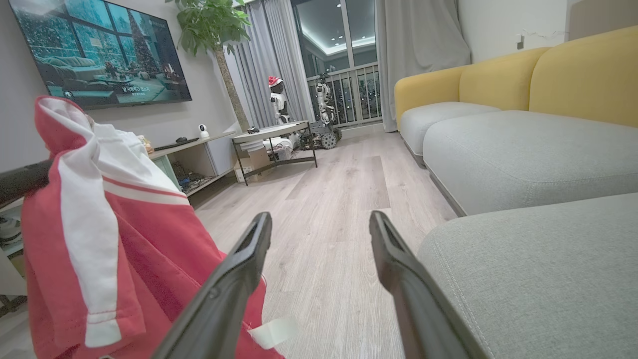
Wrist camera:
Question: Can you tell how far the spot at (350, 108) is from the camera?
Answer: Approx. 392.4 centimeters.

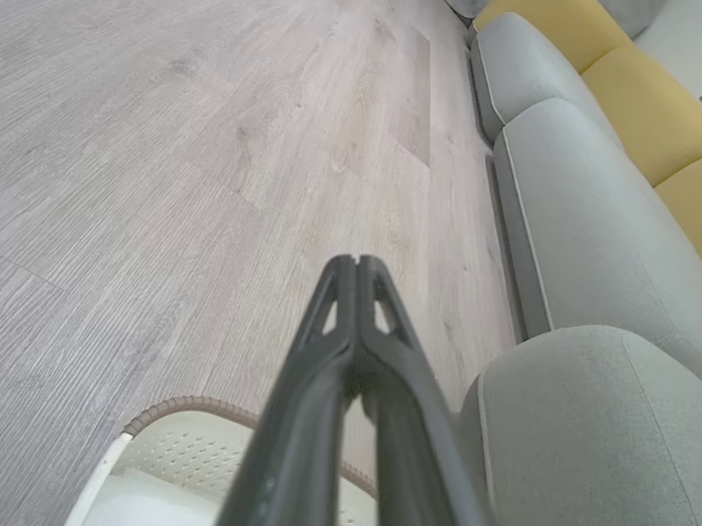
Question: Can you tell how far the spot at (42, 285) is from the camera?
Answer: Approx. 53.9 centimeters.

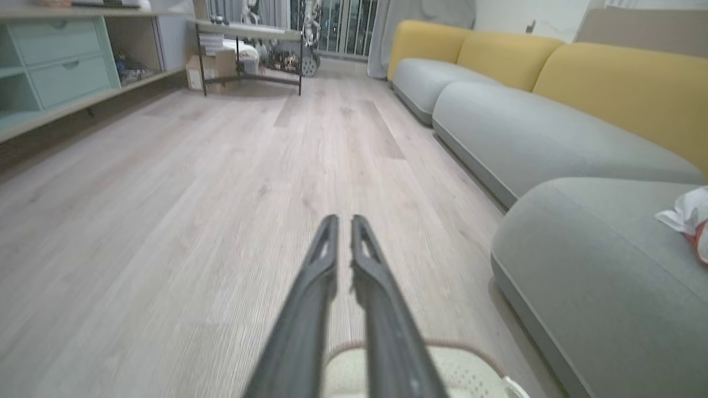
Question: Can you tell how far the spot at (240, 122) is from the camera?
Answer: Approx. 155.1 centimeters.

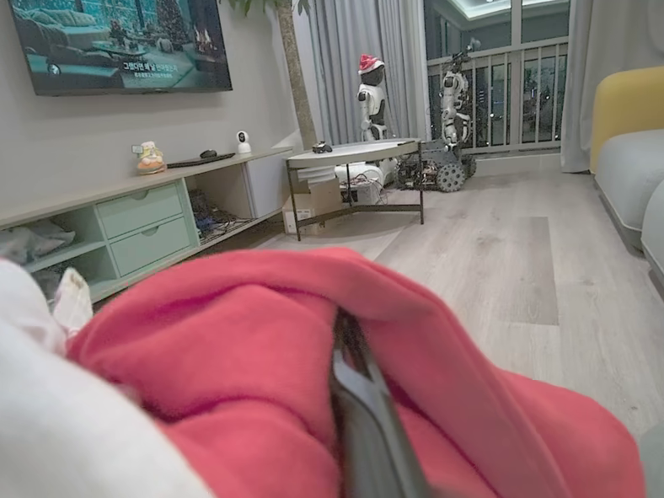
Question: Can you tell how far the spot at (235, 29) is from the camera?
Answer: Approx. 271.0 centimeters.

